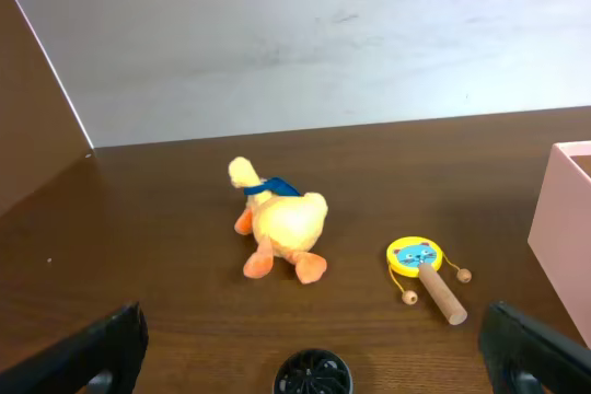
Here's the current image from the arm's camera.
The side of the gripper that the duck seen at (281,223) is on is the left.
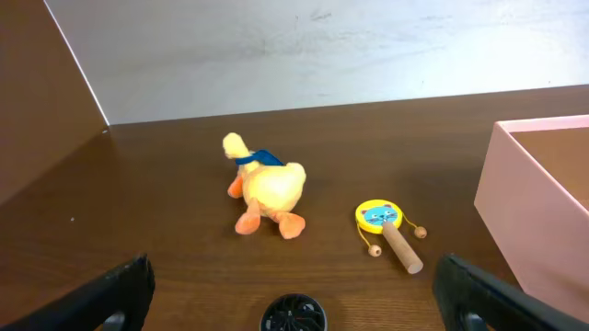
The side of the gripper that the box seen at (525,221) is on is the right.
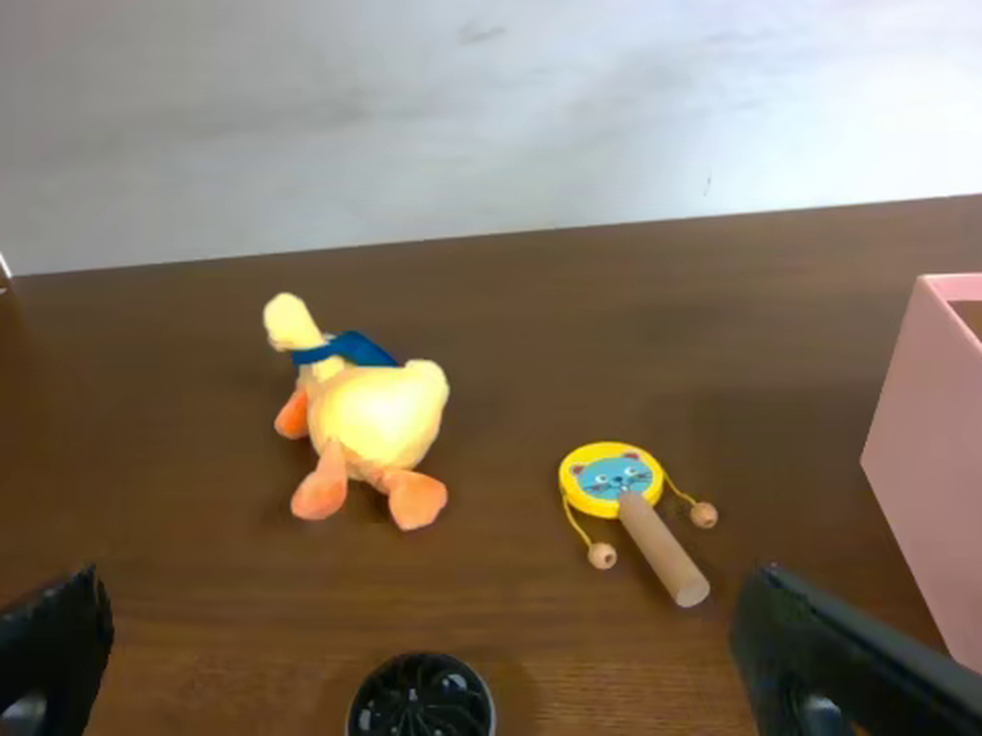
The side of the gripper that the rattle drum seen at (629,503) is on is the right.
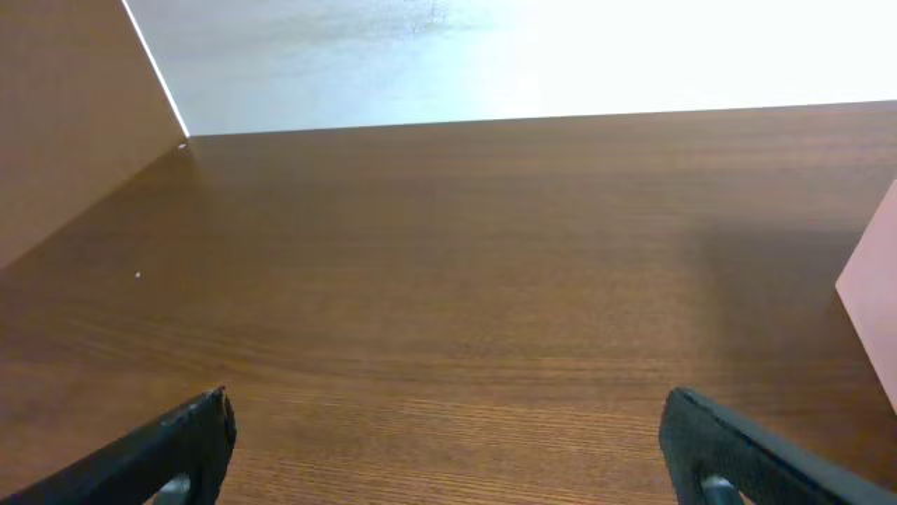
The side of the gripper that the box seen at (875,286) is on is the right.
